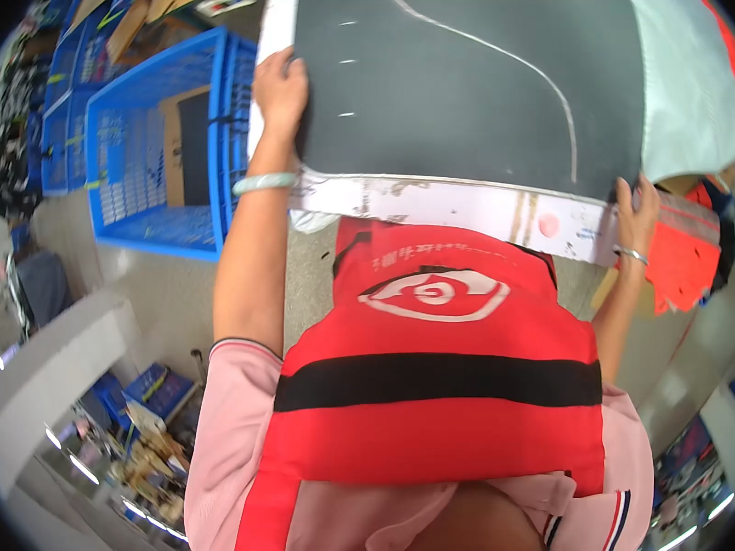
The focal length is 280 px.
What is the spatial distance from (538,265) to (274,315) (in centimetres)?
33.6

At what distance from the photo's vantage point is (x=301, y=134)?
34.4cm

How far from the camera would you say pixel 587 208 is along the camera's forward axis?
12.12 inches

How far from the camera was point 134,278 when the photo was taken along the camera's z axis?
1455mm

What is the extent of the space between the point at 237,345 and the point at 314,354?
84mm

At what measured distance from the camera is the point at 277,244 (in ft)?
0.96

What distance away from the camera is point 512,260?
0.30 metres

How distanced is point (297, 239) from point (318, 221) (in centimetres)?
31.3

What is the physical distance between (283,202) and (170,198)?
1.22 meters

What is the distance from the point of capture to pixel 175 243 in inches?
29.36

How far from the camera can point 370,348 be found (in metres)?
0.19

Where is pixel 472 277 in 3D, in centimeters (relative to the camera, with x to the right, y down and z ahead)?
(9.2, 0.2, 23.8)

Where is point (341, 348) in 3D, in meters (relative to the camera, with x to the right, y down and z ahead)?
(-0.019, 0.053, 0.198)

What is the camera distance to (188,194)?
108.2cm

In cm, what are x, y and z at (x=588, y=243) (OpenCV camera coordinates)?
(33.4, -4.8, 32.9)

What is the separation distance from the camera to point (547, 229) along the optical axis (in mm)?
339

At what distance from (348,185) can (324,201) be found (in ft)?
0.14
